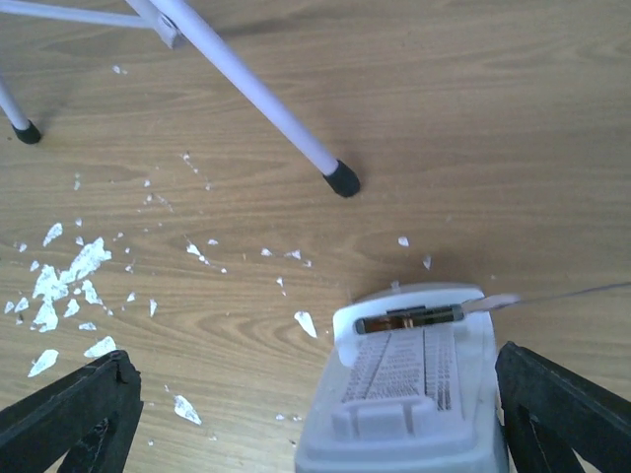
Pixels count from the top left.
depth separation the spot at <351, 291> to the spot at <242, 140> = 0.05 metres.
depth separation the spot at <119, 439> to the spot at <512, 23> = 0.20 metres.
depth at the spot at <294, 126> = 0.24 metres.
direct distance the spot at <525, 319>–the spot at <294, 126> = 0.19 metres.
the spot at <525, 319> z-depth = 0.24 metres.
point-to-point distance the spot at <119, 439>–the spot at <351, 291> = 0.20 metres.
